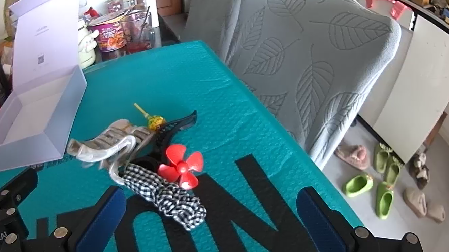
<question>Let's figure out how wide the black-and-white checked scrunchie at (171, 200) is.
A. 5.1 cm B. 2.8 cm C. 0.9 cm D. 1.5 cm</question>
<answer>B.</answer>
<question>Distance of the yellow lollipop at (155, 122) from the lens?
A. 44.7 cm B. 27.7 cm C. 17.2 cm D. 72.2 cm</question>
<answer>B.</answer>
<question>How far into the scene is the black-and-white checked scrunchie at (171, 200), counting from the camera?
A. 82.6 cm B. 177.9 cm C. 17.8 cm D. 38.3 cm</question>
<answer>C.</answer>
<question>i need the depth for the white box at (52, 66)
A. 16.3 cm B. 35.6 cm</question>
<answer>B.</answer>
